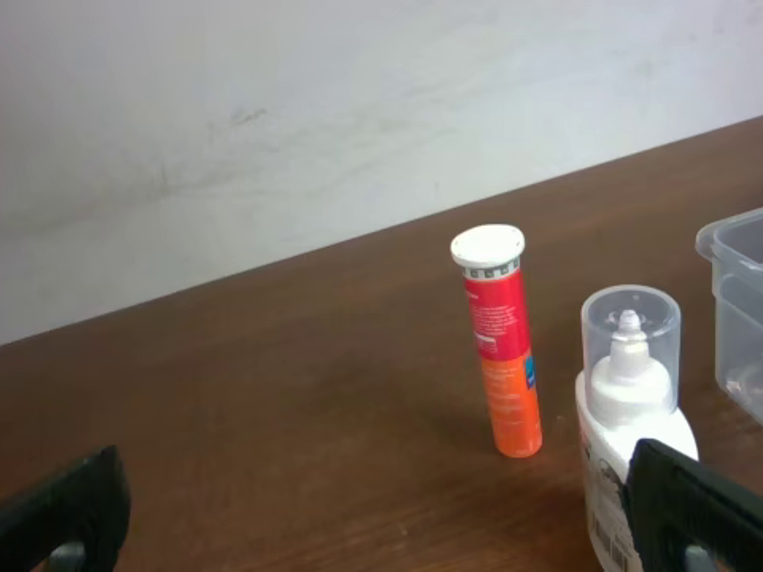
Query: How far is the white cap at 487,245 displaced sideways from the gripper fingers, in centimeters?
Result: 4.9 cm to the right to line up with the white cap at 487,245.
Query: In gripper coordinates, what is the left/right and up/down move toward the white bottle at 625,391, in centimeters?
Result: To center the white bottle at 625,391 on the tool axis, the gripper moves 8.5 cm to the right and 3.8 cm down.
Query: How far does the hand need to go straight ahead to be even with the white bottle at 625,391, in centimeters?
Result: Looks like 7.3 cm.
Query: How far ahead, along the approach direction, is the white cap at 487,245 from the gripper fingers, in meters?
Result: The white cap at 487,245 is 0.154 m ahead.
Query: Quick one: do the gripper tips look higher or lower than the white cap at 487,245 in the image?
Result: The gripper tips are lower in the image.
